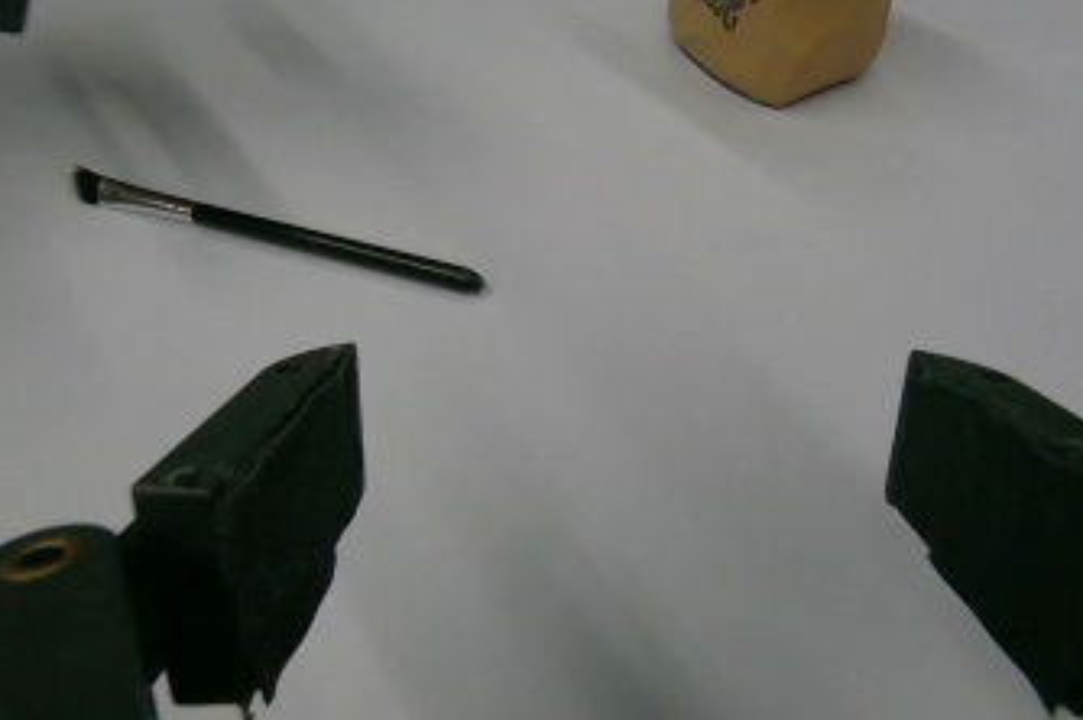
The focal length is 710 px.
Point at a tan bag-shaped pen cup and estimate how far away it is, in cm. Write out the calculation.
Position in the image: (779, 4)
Opposite edges: (672, 24), (886, 24)
Apparent span = 886 - 672 = 214 px
Physical span: about 7.8 cm
Depth = focal length * physical span / apparent span = 710 * 7.8 / 214 = 25.9 cm
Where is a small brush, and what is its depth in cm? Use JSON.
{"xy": [102, 192], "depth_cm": 25.0}
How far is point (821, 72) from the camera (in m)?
0.257
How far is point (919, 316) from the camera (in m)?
0.201
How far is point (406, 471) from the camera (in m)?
0.177
